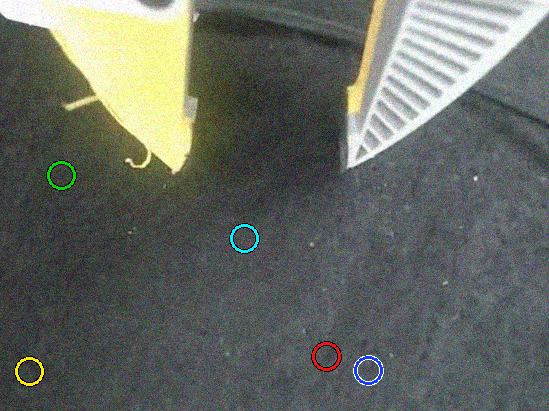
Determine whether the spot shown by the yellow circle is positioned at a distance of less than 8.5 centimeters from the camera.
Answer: no
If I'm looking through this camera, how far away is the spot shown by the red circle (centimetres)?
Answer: 11.5 centimeters
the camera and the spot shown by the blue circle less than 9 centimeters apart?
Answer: no
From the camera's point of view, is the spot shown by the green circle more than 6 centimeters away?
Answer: yes
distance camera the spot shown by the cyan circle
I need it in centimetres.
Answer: 12.4 centimeters
